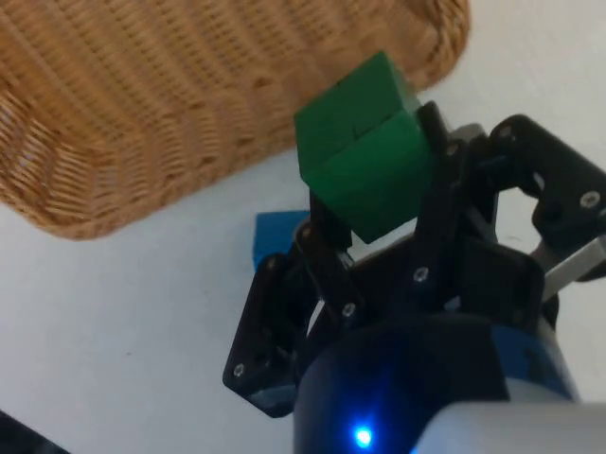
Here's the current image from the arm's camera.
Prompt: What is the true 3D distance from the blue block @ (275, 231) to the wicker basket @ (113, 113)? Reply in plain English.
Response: The distance is about 13.6 cm.

